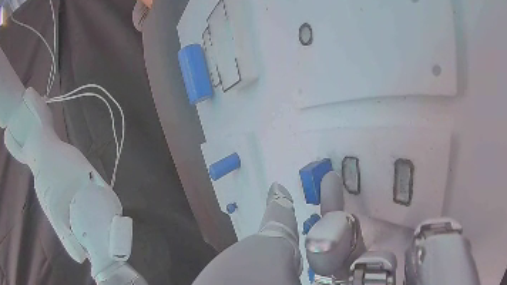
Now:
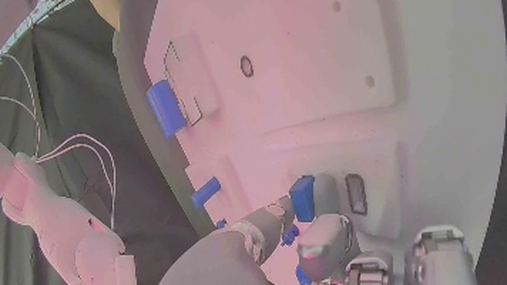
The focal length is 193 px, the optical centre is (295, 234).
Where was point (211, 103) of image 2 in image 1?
[250, 71]
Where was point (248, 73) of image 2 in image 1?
[305, 41]
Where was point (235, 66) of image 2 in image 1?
[292, 33]
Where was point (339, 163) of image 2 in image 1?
[389, 147]
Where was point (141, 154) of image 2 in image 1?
[150, 131]
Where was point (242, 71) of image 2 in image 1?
[299, 39]
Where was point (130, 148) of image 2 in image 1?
[140, 122]
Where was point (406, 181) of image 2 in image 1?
[453, 176]
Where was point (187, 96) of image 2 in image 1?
[226, 58]
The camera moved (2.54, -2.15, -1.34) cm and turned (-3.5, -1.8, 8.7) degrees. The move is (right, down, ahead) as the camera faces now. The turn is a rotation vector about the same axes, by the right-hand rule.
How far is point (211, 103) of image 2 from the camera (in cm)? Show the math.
Match in image 1: (250, 71)
Lens distortion: too large to triangulate
Depth by eye ≈ 15.3 cm
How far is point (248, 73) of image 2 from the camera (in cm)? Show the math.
Match in image 1: (305, 41)
Lens distortion: too large to triangulate
Depth by eye ≈ 11.2 cm
